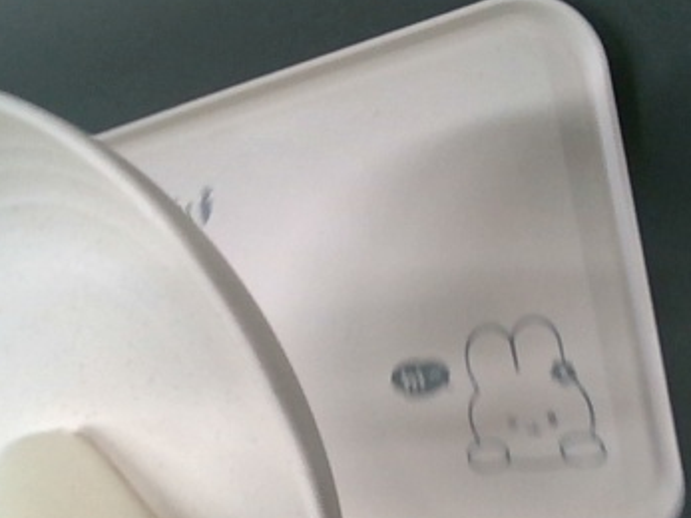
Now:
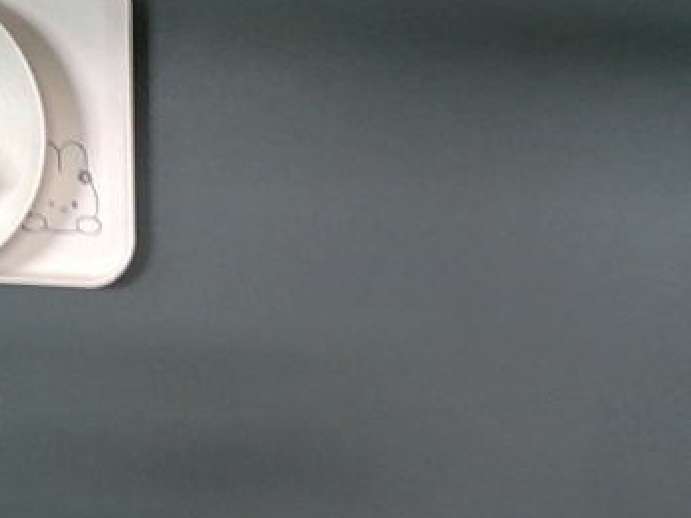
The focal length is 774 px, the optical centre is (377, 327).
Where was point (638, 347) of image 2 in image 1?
out of view
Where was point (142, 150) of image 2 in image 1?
[660, 306]
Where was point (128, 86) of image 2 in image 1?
[618, 203]
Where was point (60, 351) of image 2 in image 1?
out of view
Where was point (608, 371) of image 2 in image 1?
out of view
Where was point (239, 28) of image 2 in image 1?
out of view
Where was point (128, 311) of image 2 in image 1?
out of view
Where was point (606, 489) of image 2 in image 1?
out of view
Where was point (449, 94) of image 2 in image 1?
out of view
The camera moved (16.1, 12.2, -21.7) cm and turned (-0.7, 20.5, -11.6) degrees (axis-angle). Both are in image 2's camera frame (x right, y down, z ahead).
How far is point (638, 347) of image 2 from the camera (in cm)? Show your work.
Match in image 1: out of view, so can't triangulate
Depth by eye ≈ 51.8 cm
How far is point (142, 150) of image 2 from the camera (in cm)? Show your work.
Match in image 1: (660, 306)
Lens distortion: small
Corrected for the turn = (660, 306) rotated by (0.7, -20.5, 11.6) degrees = (373, 325)
Parallax in x = 373 - 142 = 231 px
Pixels from centre = 373 - 377 = -4 px
Depth = (focal length · move right - pixels from centre · move ahead) / parallax = (774 · 16.1 - (-4) · (-21.7)) / 231 = (12461.4 - 86.8) / 231 = 12374.6 / 231 = 53.6 cm
